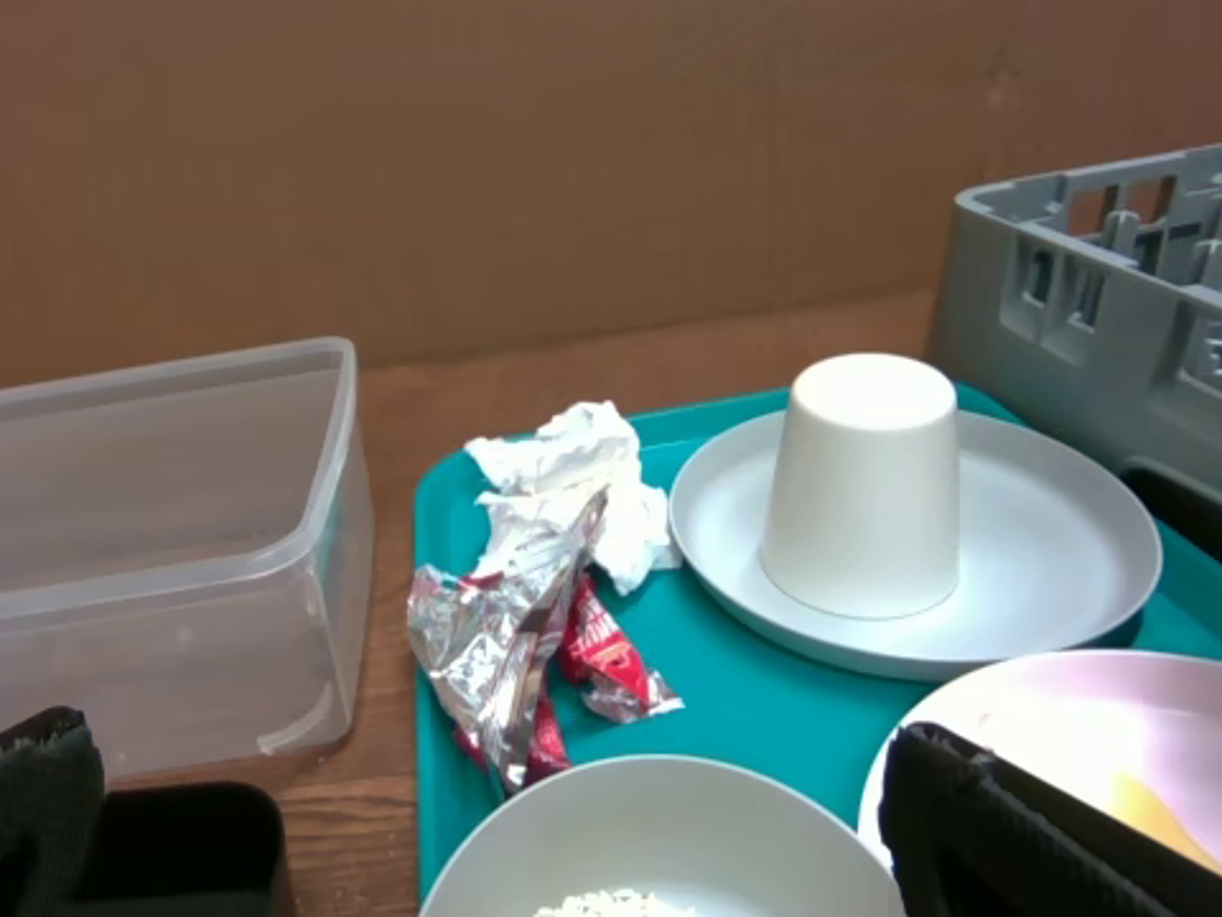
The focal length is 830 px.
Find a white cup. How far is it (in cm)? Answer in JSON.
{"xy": [861, 536], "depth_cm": 30.5}
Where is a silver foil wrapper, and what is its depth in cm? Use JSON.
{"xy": [487, 622], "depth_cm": 29.2}
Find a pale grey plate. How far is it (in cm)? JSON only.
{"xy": [1060, 536], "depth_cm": 34.7}
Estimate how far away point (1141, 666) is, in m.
0.26
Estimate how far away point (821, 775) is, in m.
0.27
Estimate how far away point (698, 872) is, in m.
0.23
